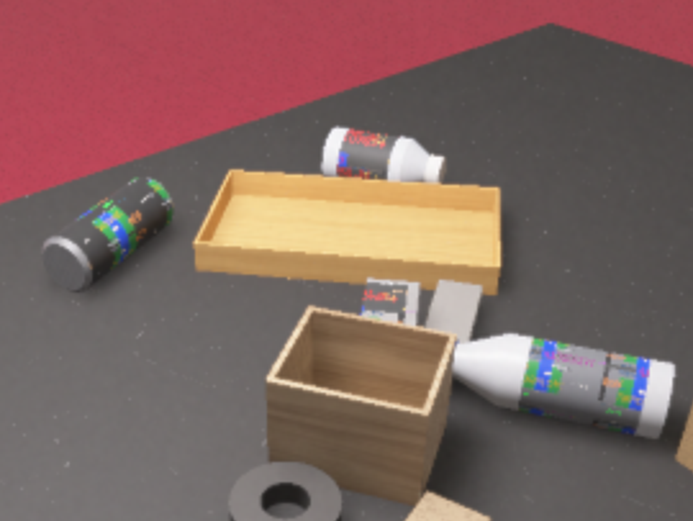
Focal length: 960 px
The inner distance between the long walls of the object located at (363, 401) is 8 cm.
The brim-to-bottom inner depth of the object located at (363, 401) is 7 cm.
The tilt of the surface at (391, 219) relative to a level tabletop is 1 degree.
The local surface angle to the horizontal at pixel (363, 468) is 90 degrees.
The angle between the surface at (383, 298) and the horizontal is 0 degrees.
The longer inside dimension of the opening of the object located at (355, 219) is 26 cm.
